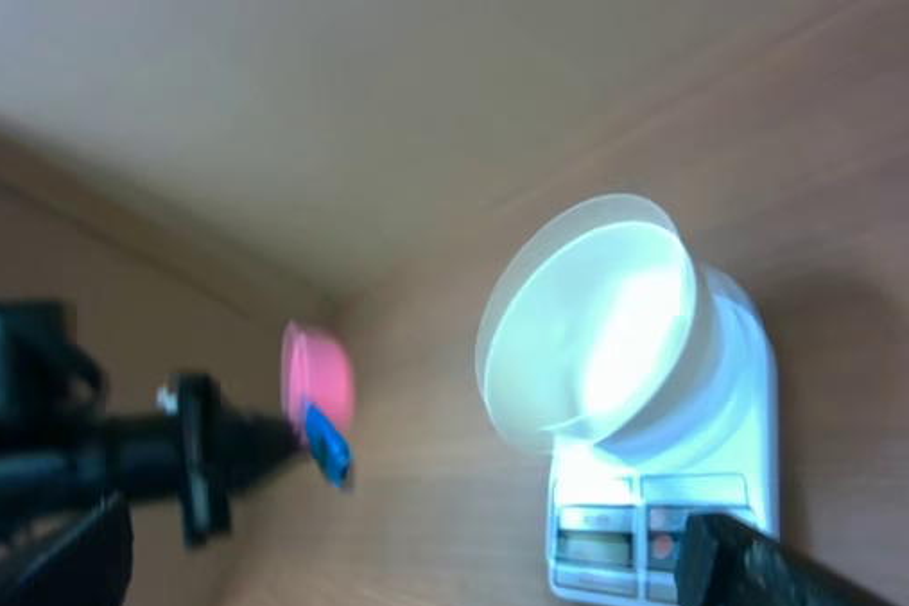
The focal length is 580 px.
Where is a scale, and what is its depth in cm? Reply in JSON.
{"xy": [626, 364], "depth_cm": 41.4}
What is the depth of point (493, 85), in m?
0.629
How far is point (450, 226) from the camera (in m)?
0.866
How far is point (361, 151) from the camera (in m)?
0.779
